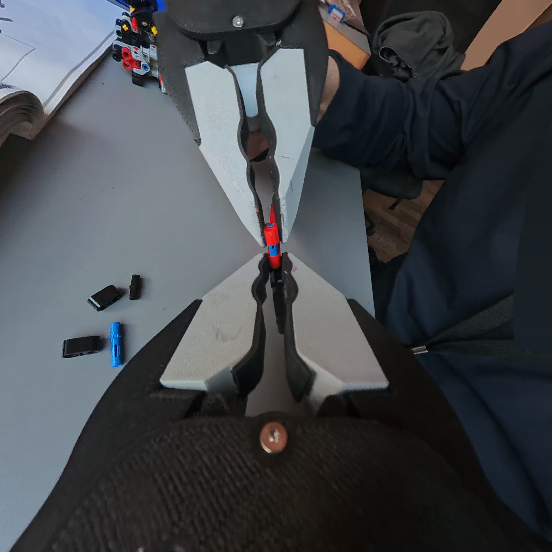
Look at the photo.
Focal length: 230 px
I wonder if point 67,488 is further away from the camera than point 134,101. True or false?
False.

Please estimate how far point 19,214 lies from point 134,101.
About 160mm apart.

So how far away from us is point 513,475 in this picture?
It's roughly 201mm from the lens.

